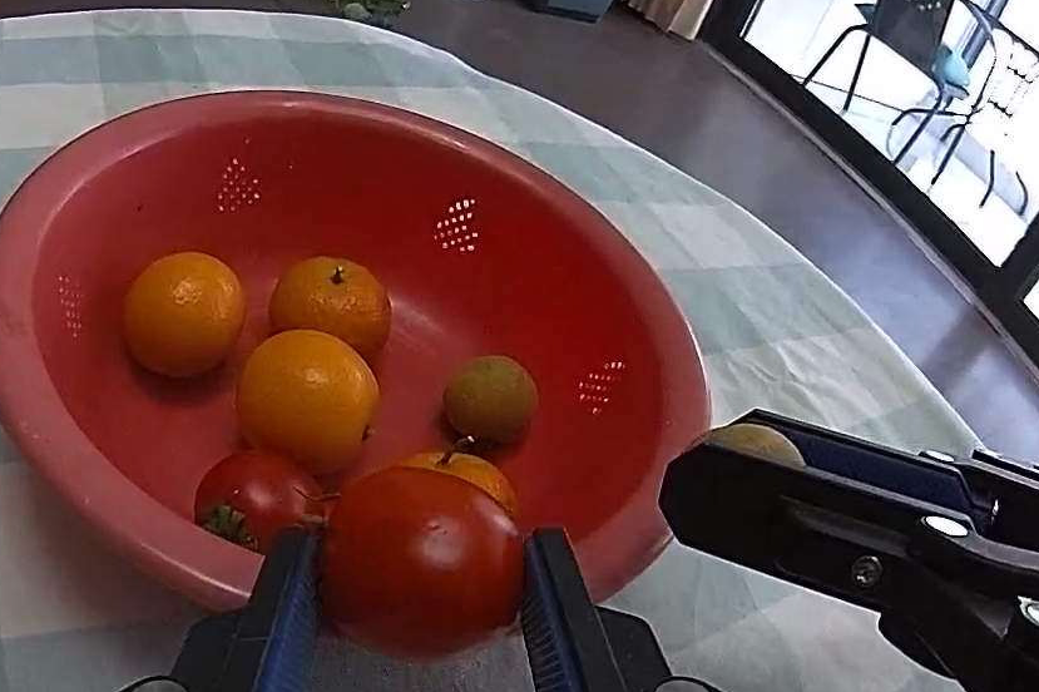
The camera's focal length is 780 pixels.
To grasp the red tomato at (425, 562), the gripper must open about 2.9 cm.
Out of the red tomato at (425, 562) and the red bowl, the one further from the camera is the red bowl.
